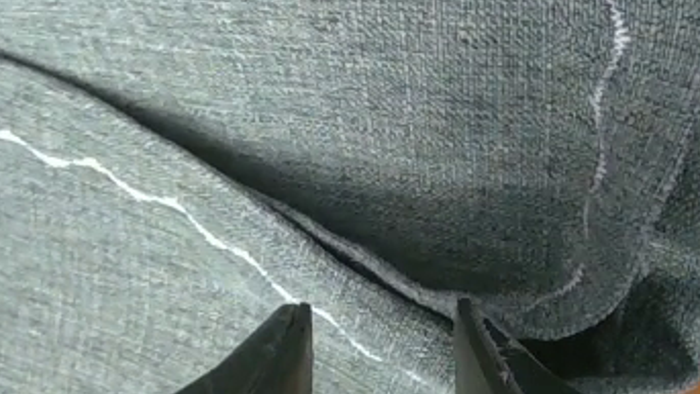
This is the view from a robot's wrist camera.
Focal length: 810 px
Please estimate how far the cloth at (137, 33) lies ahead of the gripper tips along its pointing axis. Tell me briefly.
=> 0.052 m ahead.
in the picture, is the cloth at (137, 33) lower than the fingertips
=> No.
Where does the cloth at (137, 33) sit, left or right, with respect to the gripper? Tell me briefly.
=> Hmm, left.
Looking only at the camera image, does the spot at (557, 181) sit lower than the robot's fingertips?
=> No.
